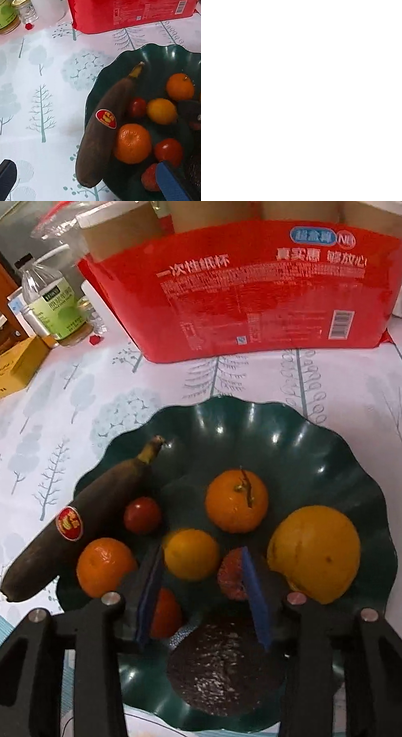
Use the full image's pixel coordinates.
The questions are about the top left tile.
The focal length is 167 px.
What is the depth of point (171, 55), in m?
0.222
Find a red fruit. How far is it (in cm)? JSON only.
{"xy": [148, 177], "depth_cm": 15.9}
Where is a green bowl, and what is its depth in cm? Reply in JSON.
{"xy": [161, 58], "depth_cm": 22.5}
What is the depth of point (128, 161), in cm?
17.1
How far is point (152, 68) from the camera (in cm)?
22.7
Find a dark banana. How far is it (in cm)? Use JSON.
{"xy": [104, 125], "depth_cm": 16.6}
